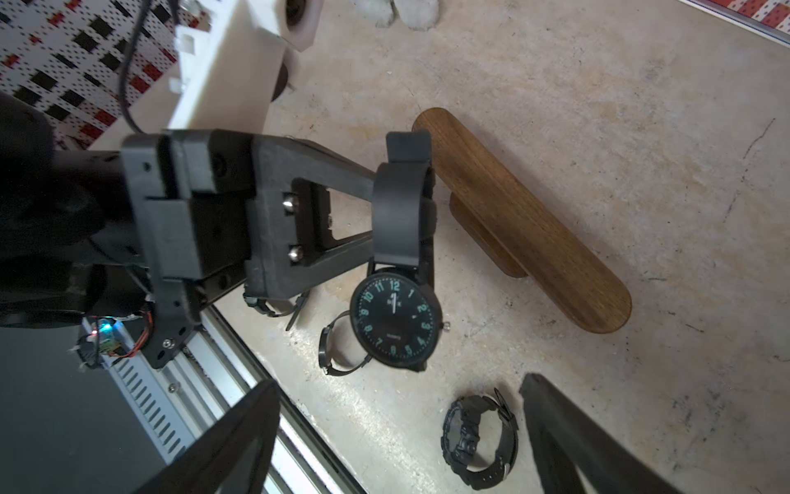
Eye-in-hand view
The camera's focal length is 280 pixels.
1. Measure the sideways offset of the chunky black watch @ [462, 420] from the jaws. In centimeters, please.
right: 5.9
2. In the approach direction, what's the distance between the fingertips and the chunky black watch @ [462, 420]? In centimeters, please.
9.9
